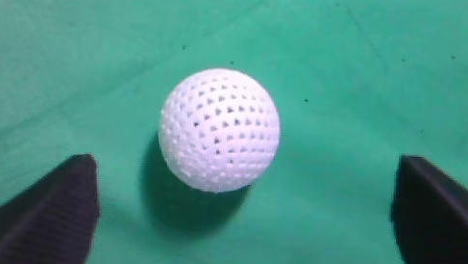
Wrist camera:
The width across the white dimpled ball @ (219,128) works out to 3.8 centimeters.
